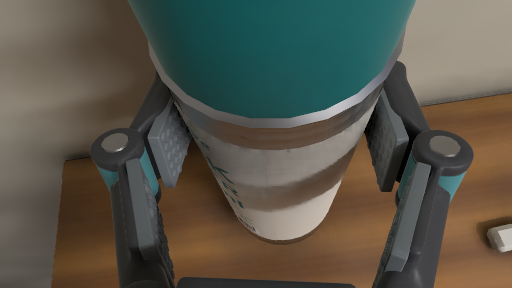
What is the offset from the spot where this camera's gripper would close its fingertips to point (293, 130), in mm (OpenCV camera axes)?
(1, 13, -53)

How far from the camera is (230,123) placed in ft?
0.264

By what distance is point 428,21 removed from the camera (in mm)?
205

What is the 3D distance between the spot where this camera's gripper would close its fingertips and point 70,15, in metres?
0.110

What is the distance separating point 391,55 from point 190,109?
49mm

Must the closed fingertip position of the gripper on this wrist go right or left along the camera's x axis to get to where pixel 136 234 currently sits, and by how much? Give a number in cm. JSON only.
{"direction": "left", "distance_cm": 3.5}

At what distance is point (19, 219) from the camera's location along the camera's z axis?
1.422ft

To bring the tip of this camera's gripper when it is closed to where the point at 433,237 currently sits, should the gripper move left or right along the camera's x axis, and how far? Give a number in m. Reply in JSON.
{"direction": "right", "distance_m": 0.034}

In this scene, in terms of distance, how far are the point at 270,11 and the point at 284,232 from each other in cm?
15.7

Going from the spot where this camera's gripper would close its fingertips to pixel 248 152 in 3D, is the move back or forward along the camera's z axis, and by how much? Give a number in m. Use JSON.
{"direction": "back", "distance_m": 0.042}

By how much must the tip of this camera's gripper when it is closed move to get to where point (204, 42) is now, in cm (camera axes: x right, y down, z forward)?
(-1.6, 0.0, -7.7)

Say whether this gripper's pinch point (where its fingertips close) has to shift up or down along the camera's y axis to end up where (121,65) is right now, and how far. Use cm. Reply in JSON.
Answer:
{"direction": "up", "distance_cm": 2.9}

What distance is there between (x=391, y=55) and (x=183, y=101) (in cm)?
4.9

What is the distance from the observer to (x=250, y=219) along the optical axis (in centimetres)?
17.8

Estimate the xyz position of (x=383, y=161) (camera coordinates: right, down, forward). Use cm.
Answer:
(3.9, 0.5, 11.0)

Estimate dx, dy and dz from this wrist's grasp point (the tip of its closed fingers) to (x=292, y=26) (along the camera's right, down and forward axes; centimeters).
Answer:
(-0.3, -0.1, -8.3)

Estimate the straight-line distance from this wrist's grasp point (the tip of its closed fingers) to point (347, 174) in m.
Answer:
0.158

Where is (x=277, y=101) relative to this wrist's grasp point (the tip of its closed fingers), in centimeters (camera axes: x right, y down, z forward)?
(-0.4, 0.8, -6.4)

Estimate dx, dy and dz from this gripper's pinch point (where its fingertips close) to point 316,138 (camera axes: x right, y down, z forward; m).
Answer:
(0.007, 0.015, -0.046)

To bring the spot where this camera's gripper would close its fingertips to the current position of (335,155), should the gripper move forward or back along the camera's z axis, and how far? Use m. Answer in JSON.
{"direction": "back", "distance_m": 0.029}
